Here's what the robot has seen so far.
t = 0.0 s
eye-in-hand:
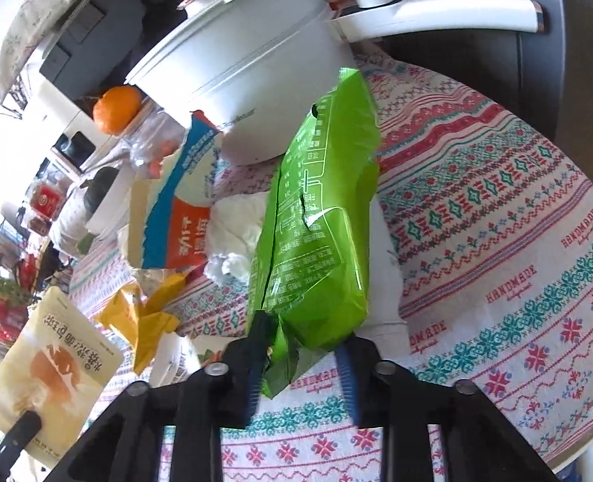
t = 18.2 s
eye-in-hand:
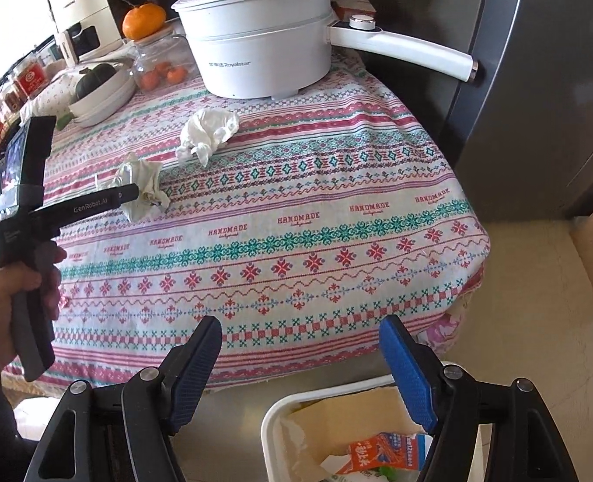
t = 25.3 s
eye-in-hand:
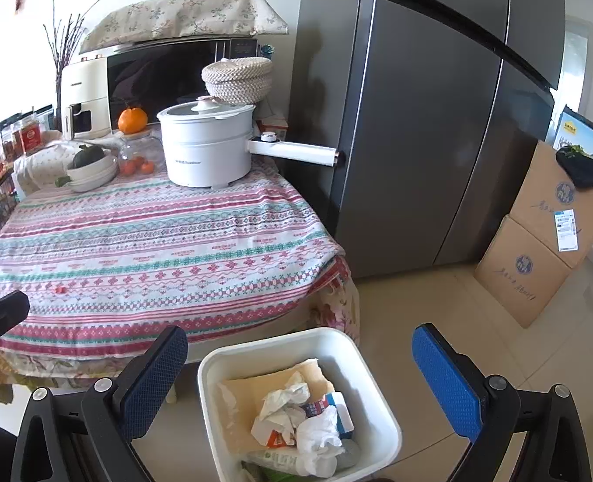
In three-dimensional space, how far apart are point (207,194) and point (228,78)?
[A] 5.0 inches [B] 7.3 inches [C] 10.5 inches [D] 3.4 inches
C
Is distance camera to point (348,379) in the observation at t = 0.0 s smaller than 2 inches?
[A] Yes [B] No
B
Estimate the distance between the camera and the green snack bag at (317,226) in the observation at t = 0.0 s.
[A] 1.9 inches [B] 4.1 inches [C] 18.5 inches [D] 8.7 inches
B
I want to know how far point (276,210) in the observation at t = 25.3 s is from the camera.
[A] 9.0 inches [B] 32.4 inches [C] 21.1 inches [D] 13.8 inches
C
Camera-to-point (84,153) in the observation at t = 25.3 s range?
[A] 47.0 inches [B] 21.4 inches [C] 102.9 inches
B
